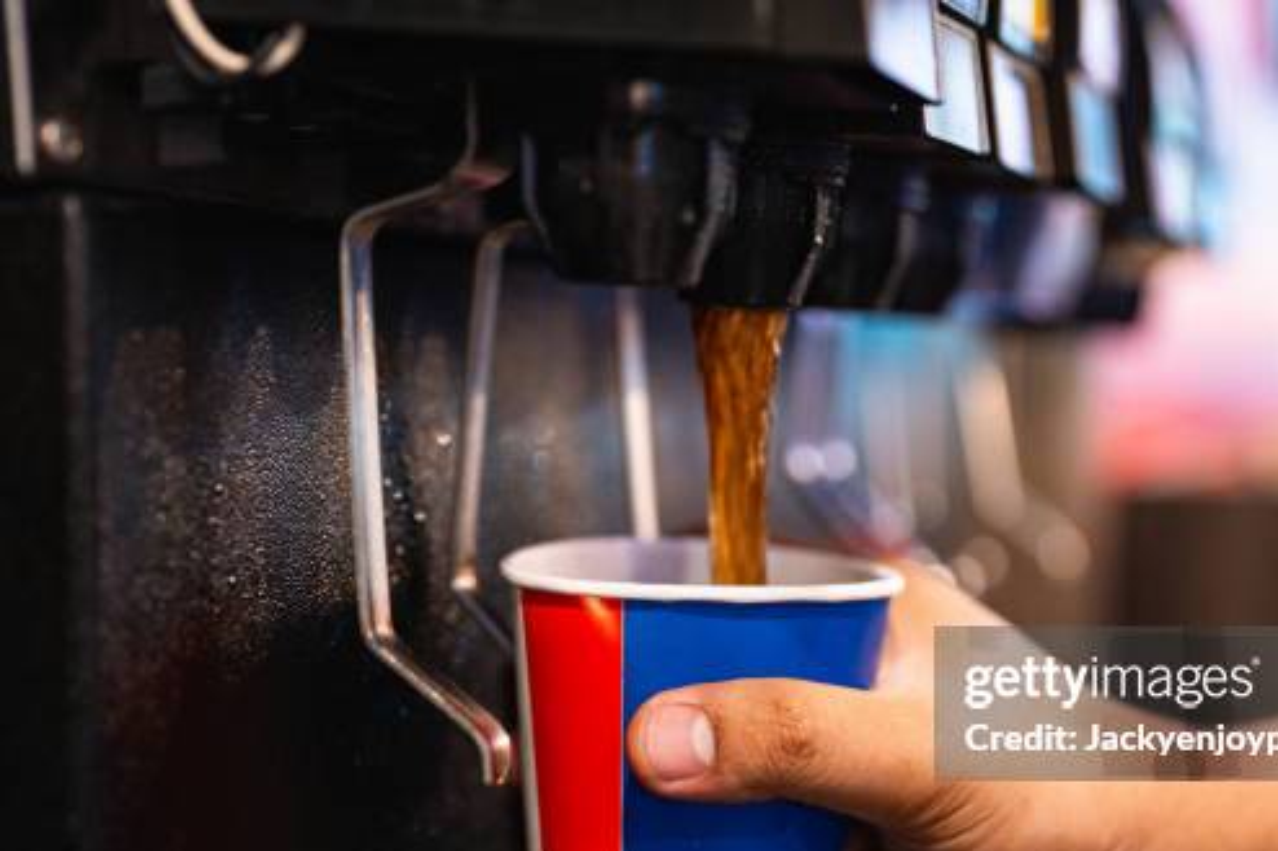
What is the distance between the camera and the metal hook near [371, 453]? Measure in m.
0.602 m.
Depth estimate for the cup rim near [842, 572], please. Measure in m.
0.644 m.
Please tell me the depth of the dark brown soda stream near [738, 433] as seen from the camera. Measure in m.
0.617 m.
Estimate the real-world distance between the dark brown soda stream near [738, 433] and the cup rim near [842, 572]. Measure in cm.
4.9 cm.
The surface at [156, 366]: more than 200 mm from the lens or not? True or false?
True.
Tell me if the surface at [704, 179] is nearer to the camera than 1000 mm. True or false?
True.
